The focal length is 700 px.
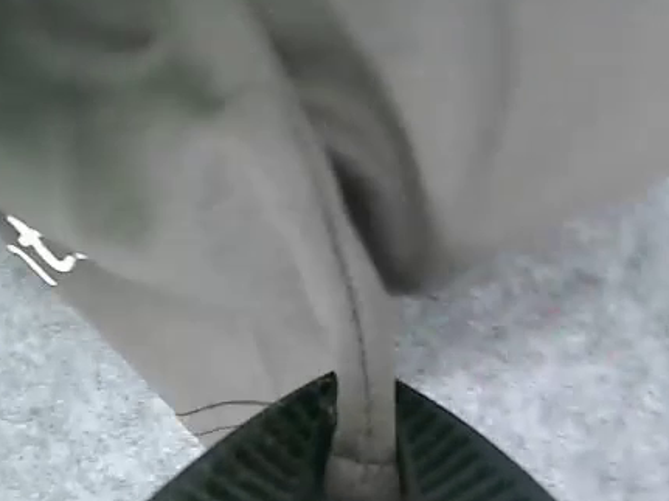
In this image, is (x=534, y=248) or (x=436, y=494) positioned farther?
(x=534, y=248)

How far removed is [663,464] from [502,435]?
0.050 metres

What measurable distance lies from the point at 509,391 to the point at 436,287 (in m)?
0.041

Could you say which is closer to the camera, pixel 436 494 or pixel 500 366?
pixel 436 494

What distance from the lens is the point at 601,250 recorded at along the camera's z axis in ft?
0.571

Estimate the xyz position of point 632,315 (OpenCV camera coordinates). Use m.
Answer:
(0.080, 0.018, 0.181)

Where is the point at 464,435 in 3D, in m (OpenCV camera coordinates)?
(0.021, 0.030, 0.110)

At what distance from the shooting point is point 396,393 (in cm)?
12.4

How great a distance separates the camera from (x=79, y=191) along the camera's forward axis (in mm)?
159

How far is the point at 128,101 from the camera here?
152mm

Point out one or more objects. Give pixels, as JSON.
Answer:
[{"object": "olive shirt", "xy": [368, 168]}]

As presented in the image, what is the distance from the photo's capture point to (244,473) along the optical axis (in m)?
0.102

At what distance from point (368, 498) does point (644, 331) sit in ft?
0.356

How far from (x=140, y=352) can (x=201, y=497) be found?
106 mm

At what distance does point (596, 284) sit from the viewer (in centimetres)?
17.9

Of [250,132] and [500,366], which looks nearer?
[250,132]

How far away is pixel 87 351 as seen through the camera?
20.9 centimetres

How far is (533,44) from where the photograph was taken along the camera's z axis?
0.451 feet
